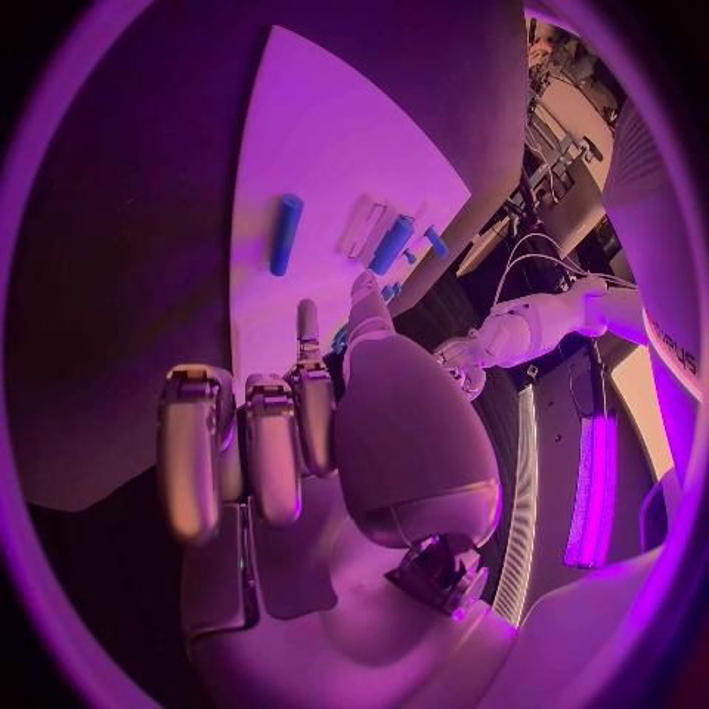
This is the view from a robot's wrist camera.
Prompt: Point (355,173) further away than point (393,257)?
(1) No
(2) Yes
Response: (1) No

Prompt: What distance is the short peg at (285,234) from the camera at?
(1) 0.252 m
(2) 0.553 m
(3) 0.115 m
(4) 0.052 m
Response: (3) 0.115 m

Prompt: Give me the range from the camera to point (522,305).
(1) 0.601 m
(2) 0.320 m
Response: (2) 0.320 m

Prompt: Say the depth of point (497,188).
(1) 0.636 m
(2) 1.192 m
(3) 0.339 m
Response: (3) 0.339 m

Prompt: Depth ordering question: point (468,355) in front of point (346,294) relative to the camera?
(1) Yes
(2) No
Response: (2) No

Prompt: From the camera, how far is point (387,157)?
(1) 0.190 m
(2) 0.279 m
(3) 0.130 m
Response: (3) 0.130 m

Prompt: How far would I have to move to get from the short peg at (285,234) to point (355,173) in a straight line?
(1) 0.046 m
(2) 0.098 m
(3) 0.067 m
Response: (3) 0.067 m

